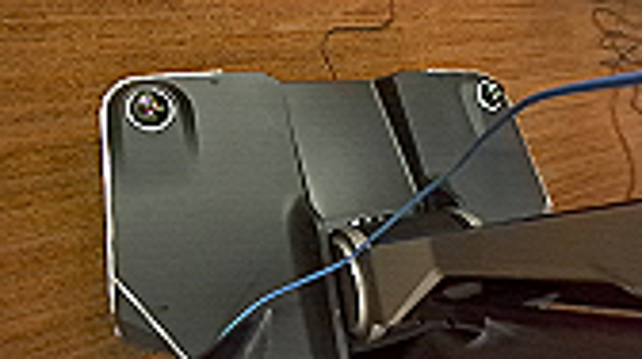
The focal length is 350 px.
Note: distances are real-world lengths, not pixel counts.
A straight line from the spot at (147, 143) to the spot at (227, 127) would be 0.094 m long.
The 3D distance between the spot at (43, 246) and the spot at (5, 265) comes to 0.057 m.
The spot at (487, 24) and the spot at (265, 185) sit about 0.974 m from each other.
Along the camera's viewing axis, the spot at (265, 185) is 0.430 m out.
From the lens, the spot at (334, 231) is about 0.388 m away.
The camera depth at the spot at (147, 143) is 0.405 m.
